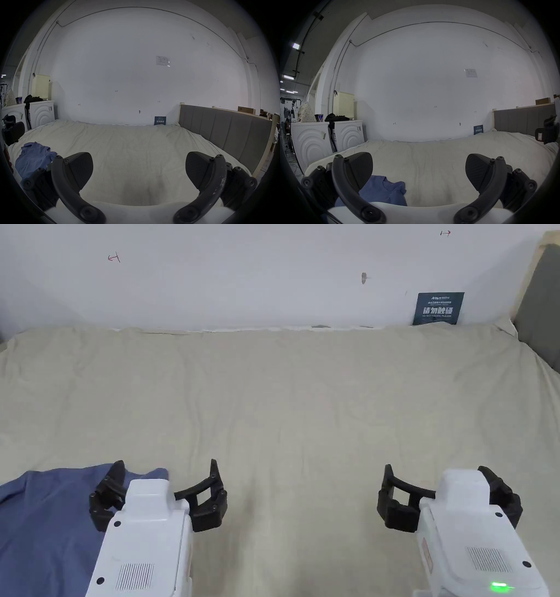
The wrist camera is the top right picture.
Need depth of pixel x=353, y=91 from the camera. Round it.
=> Around 1.41 meters.
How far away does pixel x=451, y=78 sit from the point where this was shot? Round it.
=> Around 1.15 meters.
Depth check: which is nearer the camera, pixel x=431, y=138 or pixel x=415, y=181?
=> Pixel x=415, y=181.
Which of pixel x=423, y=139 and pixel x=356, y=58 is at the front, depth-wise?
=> Pixel x=423, y=139.
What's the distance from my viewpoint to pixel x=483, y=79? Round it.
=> Around 1.07 meters.
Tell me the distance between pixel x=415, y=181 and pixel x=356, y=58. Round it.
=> Around 2.68 meters.
